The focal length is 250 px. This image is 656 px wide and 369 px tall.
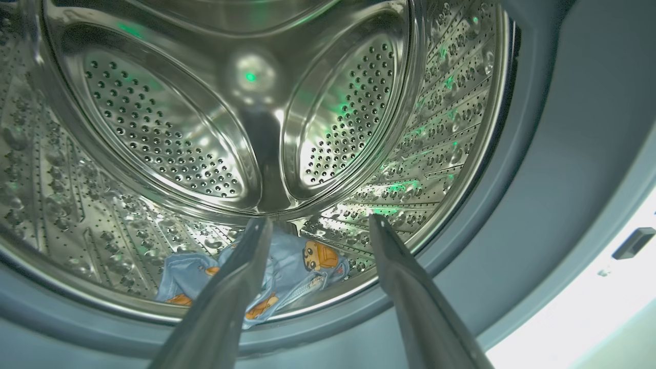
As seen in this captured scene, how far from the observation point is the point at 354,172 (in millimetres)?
457

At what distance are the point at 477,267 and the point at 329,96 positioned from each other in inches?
11.97

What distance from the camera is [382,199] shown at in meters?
0.400

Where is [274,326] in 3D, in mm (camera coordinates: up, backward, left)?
(-121, -204, 43)

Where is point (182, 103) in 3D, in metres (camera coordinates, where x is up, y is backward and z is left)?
(0.106, -0.350, 0.204)

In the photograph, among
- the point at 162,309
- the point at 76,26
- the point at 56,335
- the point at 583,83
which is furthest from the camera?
the point at 76,26

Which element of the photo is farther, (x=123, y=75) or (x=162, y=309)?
(x=123, y=75)

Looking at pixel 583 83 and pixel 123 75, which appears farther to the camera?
pixel 123 75

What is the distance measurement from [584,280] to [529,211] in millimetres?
56

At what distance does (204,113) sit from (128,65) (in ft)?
0.341

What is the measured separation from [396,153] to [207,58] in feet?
1.006

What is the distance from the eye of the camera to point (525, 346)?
171 millimetres

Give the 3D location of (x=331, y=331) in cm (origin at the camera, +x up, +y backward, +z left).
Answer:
(-12.0, -19.5, -0.3)

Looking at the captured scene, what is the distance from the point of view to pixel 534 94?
0.415ft

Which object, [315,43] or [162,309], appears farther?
[315,43]

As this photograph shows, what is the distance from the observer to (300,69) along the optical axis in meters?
0.346

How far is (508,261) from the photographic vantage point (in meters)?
0.141

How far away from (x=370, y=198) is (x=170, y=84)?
0.338 meters

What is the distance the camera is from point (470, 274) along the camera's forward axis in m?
0.161

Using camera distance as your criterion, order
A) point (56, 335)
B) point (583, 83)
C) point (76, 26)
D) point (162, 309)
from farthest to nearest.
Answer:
point (76, 26) → point (162, 309) → point (56, 335) → point (583, 83)

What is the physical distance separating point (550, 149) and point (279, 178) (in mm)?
359

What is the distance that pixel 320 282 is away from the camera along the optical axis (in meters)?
0.250

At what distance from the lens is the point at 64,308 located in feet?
0.466
